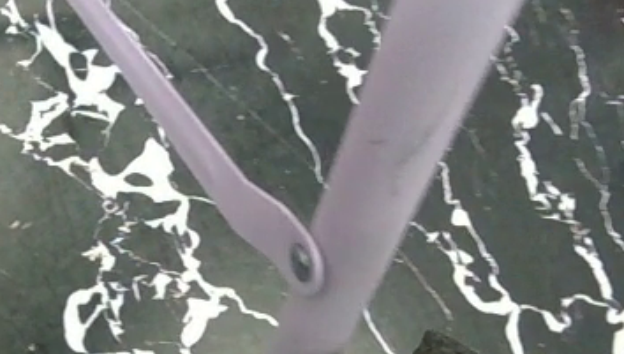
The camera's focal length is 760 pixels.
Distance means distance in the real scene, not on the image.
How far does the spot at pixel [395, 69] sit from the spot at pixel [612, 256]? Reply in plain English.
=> Just about 26.8 centimetres.
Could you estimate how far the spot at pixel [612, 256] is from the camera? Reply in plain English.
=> 33.4 centimetres.
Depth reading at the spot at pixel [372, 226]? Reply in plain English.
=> Roughly 11.0 centimetres.
